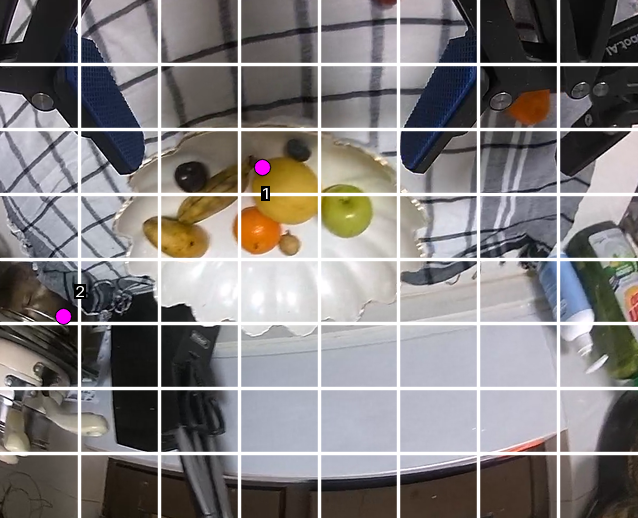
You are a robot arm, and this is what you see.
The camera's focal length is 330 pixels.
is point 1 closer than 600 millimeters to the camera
Yes

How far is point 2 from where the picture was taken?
376 millimeters or so.

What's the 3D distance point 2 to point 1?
I get 391 millimeters.

